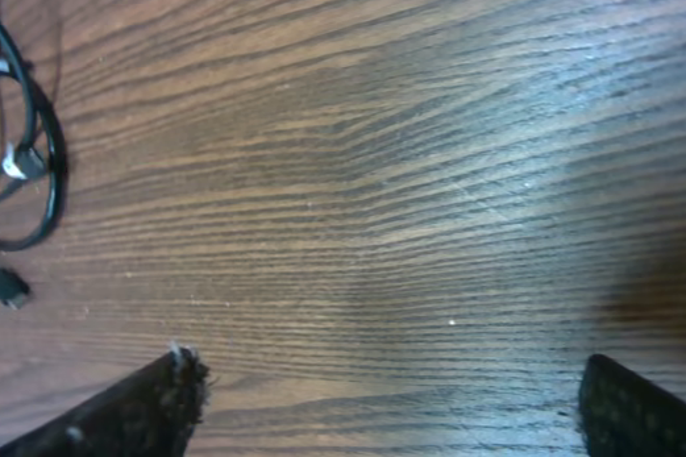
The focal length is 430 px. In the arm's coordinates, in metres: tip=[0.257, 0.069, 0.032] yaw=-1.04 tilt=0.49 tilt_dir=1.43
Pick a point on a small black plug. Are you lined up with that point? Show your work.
Small black plug: pixel (1, 281)
Where the gripper would land: (452, 312)
Error right in the picture ≈ -0.264 m
Error up in the picture ≈ -0.023 m (measured in the arm's xy plane; from this camera angle, the point appears above the landing spot)
Picture right, in the arm's axes = (cos(yaw), sin(yaw)) = (cos(-1.04), sin(-1.04)) = (0.506, -0.862)
Picture up, in the arm's axes = (-sin(yaw), cos(yaw)) = (0.862, 0.506)
Move = error right * picture right + error up * picture up = -0.264 * (0.506, -0.862) + (-0.023) * (0.862, 0.506) = (-0.153, 0.216) m
Goal = tip + move = (0.257, 0.069) + (-0.153, 0.216) = (0.104, 0.285) m
Length of the move = sqrt((-0.153)^2 + 0.216^2) = 0.265 m
Lined up (within 0.02 m)? 0.265 >= 0.02, so no
